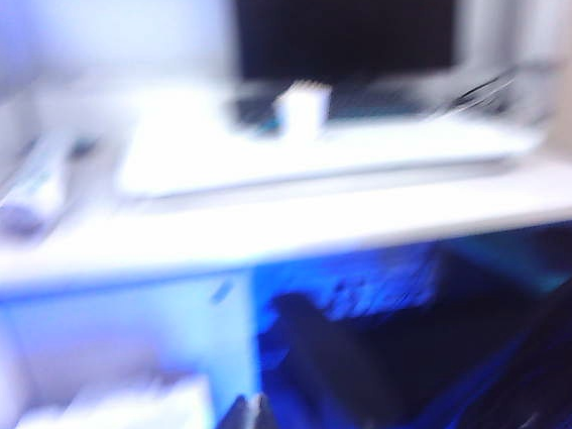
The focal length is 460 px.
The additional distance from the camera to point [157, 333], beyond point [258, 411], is 64 centimeters.
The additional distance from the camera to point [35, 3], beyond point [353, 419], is 56 centimeters.
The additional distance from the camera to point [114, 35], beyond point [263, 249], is 49 centimeters.
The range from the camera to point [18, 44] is 102 centimeters.
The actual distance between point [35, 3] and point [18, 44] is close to 12 centimeters.
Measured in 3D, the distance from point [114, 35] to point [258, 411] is 120 centimeters.
